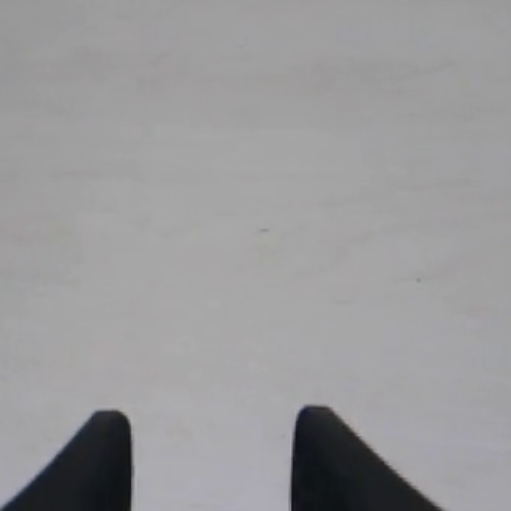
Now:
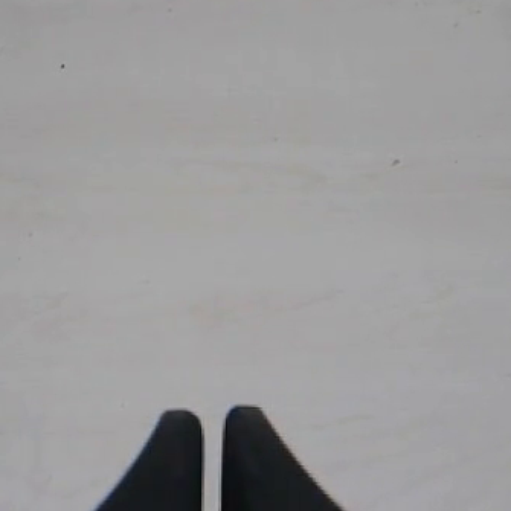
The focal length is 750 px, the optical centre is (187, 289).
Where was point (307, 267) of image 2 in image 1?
[419, 40]
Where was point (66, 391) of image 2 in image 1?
[166, 141]
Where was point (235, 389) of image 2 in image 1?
[336, 150]
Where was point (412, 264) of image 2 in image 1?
out of view
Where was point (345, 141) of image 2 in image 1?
out of view
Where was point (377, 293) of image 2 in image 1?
[490, 68]
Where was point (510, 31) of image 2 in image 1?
out of view
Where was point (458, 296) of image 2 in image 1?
out of view
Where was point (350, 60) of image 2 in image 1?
out of view
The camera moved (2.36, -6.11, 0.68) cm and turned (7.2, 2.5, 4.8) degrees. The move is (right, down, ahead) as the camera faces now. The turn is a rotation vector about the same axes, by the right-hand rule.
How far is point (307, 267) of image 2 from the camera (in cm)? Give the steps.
Match in image 1: (419, 40)
Lens distortion: small
Corrected for the turn = (419, 40) rotated by (-7.2, -2.5, -4.8) degrees = (360, 127)
Disparity in y = 127 - 267 = -140 px
Pixels from centre = 127 - 289 = -162 px
Depth = (focal length * move down - pixels from centre * move ahead) / disparity = (750 * (-6.11) - (-162) * 0.68) / (-140) = (-4582.5 - (-110.16)) / (-140) = -4472.34 / (-140) = 31.9 cm
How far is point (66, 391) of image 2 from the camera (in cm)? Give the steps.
Match in image 1: (166, 141)
Lens distortion: small
Corrected for the turn = (166, 141) rotated by (-7.2, -2.5, -4.8) degrees = (126, 240)
Disparity in y = 240 - 391 = -151 px
Pixels from centre = 240 - 289 = -49 px
Depth = (focal length * move down - pixels from centre * move ahead) / disparity = (750 * (-6.11) - (-49) * 0.68) / (-151) = (-4582.5 - (-33.32)) / (-151) = -4549.18 / (-151) = 30.1 cm
